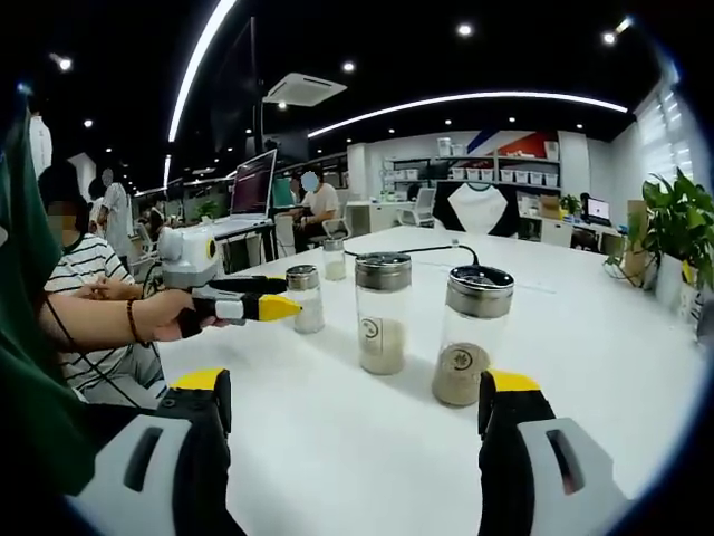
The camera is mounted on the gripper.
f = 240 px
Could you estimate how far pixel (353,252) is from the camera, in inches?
28.5
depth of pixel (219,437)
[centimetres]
5.4
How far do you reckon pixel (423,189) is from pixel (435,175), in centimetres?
73.5
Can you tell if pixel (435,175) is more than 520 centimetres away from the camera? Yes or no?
No.
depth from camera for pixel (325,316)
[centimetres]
36.4
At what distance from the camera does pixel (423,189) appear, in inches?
118.9
